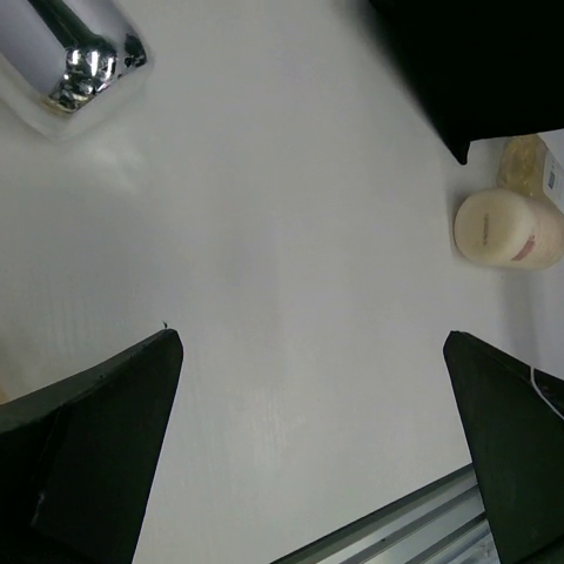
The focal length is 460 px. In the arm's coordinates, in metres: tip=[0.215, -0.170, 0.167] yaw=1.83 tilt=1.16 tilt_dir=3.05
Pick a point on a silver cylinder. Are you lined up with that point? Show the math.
Silver cylinder: pixel (65, 61)
Going straight down, the gripper lands at: (149, 352)
Gap right in the image ≈ -0.069 m
Gap up in the image ≈ 0.127 m
Image right, in the arm's axes = (cos(yaw), sin(yaw)) = (cos(1.83), sin(1.83)) = (-0.256, 0.967)
Image up, in the arm's axes = (-sin(yaw), cos(yaw)) = (-0.967, -0.256)
Move = gap right × image right + gap up × image up = -0.069 × (-0.256, 0.967) + 0.127 × (-0.967, -0.256) = (-0.105, -0.099) m
Target = tip + move = (0.215, -0.170) + (-0.105, -0.099) = (0.110, -0.269) m
Distance to move = √((-0.105)² + (-0.099)²) = 0.144 m
Lined up (within 0.02 m)? 0.144 ≥ 0.02, so no
